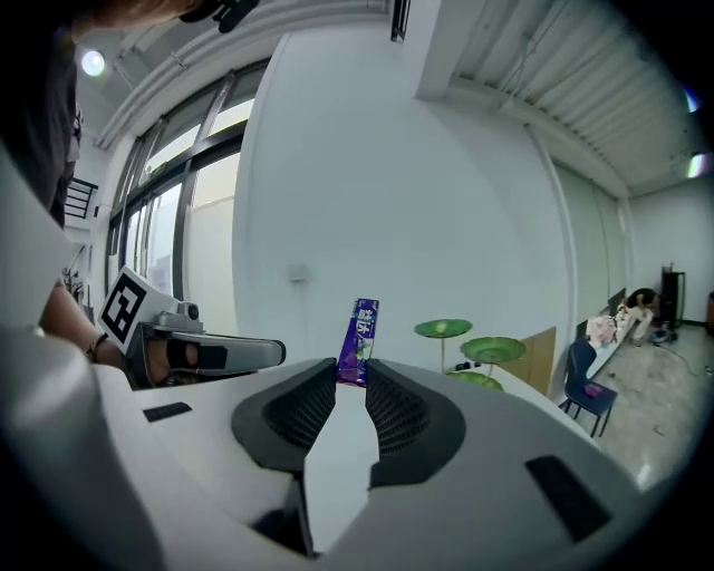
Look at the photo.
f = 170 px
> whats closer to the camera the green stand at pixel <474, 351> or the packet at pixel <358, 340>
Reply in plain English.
Comparing how far the green stand at pixel <474, 351> and the packet at pixel <358, 340> are from the camera, the nearer is the packet.
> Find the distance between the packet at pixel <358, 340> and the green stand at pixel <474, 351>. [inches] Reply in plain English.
The actual distance between the packet at pixel <358, 340> and the green stand at pixel <474, 351> is close to 20.7in.
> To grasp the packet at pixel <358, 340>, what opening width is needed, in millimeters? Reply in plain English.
To grasp the packet at pixel <358, 340>, the gripper must open about 20mm.
